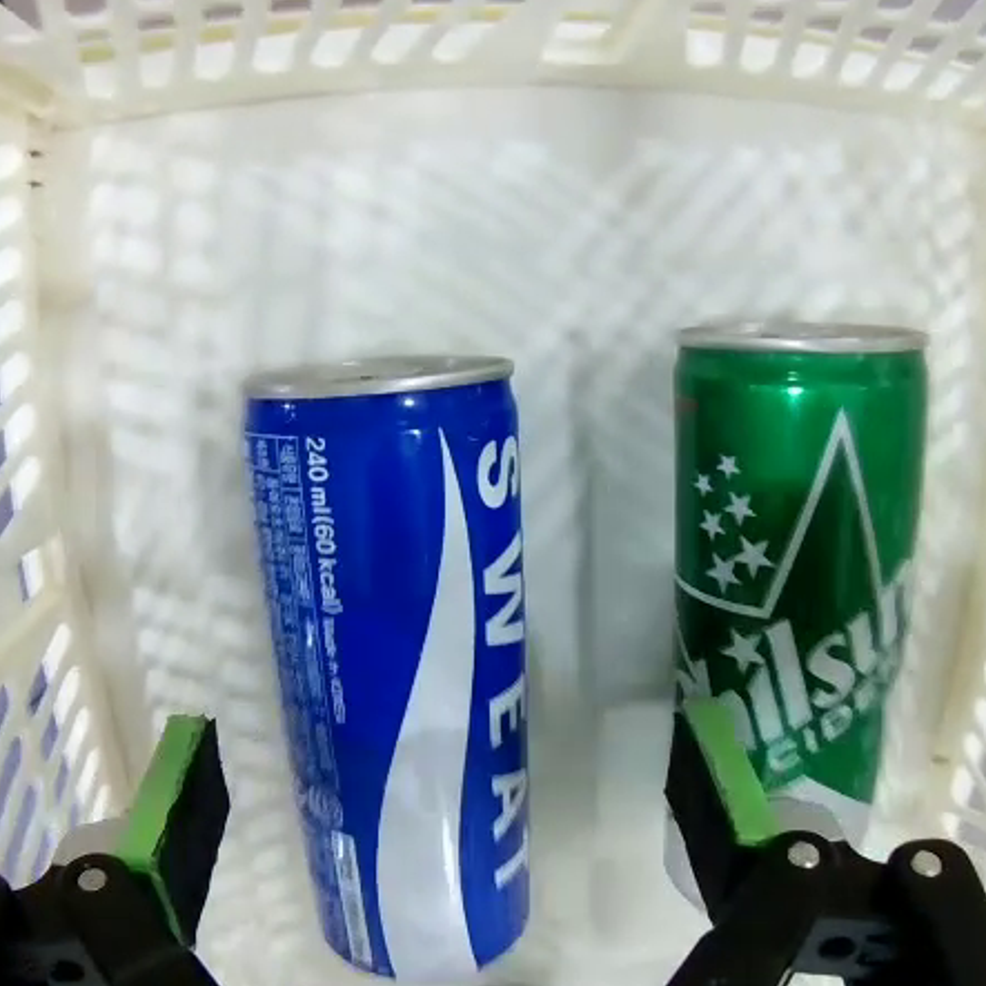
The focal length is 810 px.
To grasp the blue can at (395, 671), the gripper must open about 4.7 centimetres.
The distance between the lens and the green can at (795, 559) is 13.7 centimetres.
